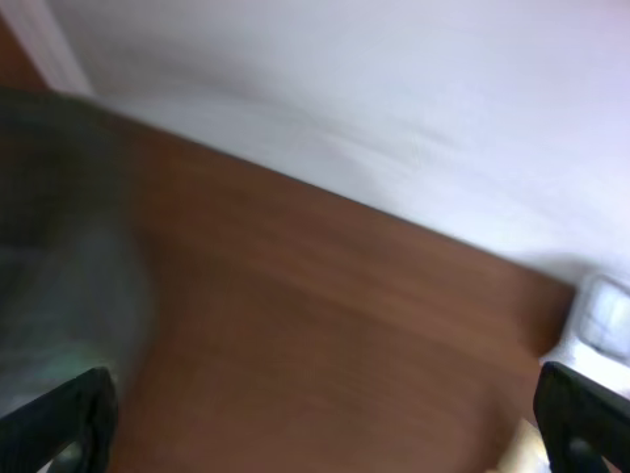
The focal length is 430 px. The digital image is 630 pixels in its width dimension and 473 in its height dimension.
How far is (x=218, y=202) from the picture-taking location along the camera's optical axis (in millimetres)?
603

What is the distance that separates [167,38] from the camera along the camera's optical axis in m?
0.510

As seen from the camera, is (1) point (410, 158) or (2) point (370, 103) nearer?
(2) point (370, 103)

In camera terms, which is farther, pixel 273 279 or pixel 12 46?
pixel 12 46

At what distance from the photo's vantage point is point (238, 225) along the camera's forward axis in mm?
590

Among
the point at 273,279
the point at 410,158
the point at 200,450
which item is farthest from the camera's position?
the point at 273,279

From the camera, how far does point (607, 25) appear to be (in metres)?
0.311

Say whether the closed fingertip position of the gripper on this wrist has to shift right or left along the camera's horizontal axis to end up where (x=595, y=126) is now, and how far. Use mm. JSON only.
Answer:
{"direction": "right", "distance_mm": 256}

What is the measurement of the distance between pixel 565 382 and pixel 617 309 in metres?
0.511

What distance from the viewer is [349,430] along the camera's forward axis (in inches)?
18.98

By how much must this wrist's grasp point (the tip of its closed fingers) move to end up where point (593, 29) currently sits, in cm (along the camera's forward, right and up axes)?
(22.1, 21.1, 19.3)

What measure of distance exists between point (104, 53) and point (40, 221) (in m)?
0.237

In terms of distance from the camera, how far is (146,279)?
21.39 inches

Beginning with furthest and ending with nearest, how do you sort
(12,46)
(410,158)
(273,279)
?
(12,46)
(273,279)
(410,158)

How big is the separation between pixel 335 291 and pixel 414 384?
150 mm

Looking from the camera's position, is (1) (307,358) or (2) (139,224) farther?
(2) (139,224)

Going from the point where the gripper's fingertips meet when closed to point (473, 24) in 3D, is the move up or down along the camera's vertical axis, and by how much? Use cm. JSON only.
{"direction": "up", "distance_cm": 21.2}

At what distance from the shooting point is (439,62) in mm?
393

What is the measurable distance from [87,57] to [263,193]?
306 millimetres

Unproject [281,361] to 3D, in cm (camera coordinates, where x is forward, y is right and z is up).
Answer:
(51.1, -4.0, -15.0)

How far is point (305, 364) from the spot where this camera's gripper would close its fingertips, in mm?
433

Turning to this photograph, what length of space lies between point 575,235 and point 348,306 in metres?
0.294

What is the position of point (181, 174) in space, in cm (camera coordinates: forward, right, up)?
(62.0, -19.1, 9.0)

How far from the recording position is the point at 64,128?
0.593 m

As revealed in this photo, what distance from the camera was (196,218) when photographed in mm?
589

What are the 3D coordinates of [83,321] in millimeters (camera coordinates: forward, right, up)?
(444, -238, -87)

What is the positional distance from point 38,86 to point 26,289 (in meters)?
0.336
